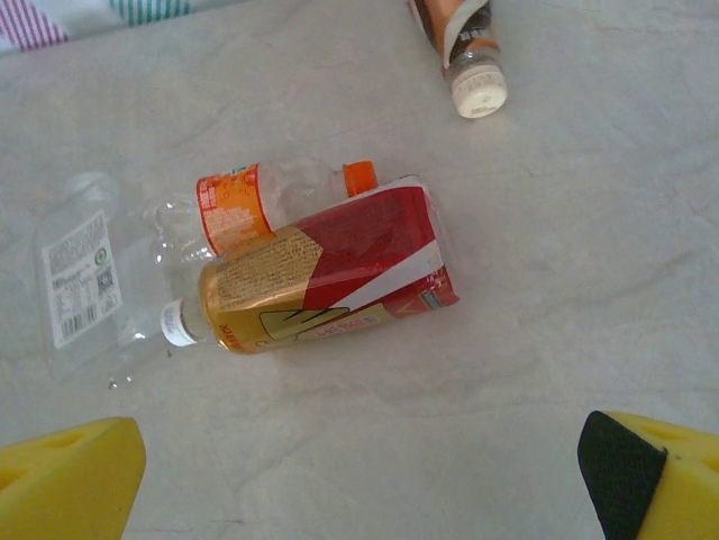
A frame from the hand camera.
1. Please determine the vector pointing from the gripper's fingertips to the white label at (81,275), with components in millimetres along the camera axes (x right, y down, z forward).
(-193, -33, 214)
